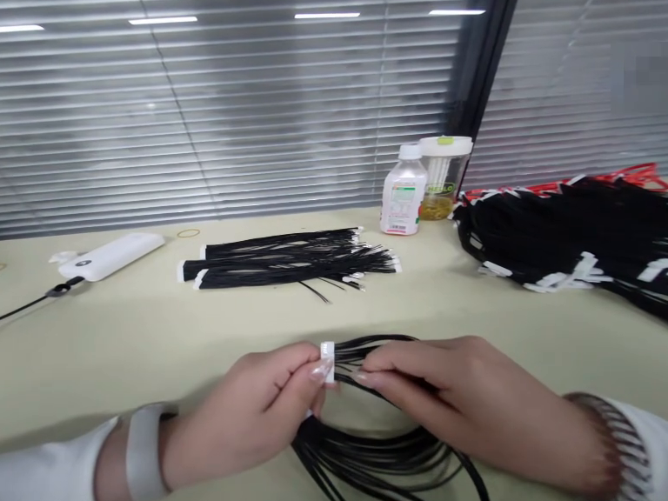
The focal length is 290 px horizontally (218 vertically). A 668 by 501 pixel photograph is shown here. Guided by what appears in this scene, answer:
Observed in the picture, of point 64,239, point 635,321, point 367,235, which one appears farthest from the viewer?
point 64,239

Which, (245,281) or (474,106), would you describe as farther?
(474,106)

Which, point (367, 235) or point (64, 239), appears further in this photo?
point (64, 239)

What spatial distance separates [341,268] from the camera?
0.39m

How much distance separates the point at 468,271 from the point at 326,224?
28.1cm

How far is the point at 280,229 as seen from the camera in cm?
54.8

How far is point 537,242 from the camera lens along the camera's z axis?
1.351 ft

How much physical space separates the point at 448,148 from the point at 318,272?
1.070 feet

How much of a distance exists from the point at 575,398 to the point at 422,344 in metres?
0.10

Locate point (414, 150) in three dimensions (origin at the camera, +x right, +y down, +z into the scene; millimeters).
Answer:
(116, -196, 430)

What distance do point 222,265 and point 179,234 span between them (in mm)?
201

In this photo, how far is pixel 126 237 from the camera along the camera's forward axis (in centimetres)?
45.3

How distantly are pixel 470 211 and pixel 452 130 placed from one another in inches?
9.42

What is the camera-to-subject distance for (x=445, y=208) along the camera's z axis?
0.56 metres

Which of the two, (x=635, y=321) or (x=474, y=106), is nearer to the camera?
(x=635, y=321)

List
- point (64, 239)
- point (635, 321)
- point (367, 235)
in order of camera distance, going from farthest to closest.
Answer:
point (64, 239)
point (367, 235)
point (635, 321)

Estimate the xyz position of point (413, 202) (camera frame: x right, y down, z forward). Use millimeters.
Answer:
(119, -99, 452)

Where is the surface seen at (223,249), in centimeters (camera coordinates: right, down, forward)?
(-18.5, -0.1, 45.4)

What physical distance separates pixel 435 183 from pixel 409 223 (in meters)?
0.12

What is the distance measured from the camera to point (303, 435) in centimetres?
17.6

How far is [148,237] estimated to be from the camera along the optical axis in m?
0.47

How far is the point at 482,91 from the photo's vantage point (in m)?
0.53

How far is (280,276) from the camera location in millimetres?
377
